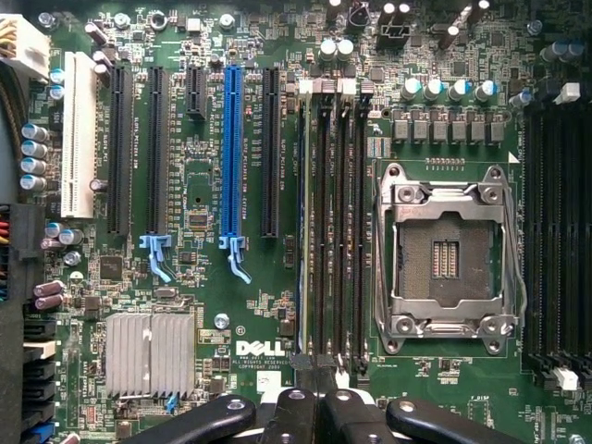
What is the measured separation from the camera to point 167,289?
0.199 metres

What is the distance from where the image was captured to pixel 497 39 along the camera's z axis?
0.661ft

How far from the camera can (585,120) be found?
0.649ft

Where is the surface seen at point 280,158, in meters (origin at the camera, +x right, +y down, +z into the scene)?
(-0.008, -0.037, 0.201)

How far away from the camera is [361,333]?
0.643ft

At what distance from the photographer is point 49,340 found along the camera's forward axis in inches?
7.76

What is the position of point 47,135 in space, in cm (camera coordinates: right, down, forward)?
(-13.7, -5.0, 19.9)

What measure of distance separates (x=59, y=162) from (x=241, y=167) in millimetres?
102

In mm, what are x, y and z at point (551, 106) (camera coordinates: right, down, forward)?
(138, -64, 193)

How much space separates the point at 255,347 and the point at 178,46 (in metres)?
0.172

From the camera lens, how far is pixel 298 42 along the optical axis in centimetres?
20.2

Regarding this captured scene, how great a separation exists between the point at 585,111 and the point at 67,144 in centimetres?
27.7

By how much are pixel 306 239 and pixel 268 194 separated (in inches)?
1.23

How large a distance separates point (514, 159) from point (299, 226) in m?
0.125

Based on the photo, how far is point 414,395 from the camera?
19.9cm

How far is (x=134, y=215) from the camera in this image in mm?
200

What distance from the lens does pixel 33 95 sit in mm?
200

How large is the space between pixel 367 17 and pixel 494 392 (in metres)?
0.212
